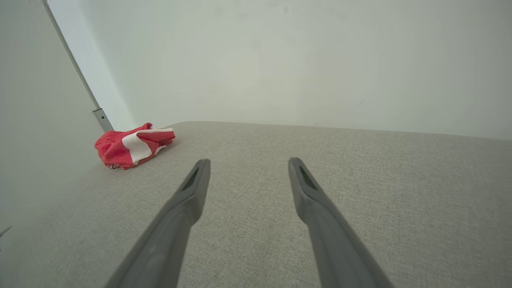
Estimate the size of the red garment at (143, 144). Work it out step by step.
True span ≈ 15.9 cm
Edge pixels: (98, 154), (173, 138)
Span in the image = √((173 - 98)² + (154 - 138)²) = 77 px
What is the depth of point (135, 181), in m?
0.342
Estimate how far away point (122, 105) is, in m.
1.099
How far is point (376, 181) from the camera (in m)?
0.231
